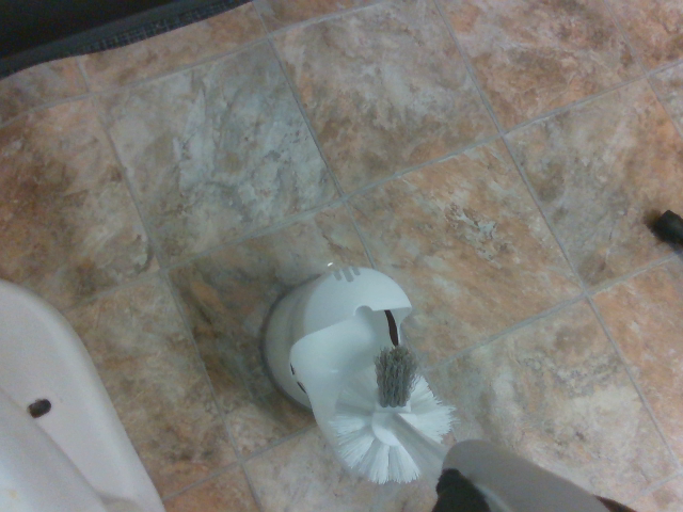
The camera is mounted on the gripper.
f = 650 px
In this picture, how far from the camera is the spot at <665, 393> in cm? Format: JSON
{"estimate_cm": 68.5}

In this picture, how far from the camera is the spot at <46, 485> in cm? Format: JSON
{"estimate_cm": 26.5}

In this picture, how far from the camera is the spot at <203, 323> in cm? Format: JSON
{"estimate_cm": 64.4}

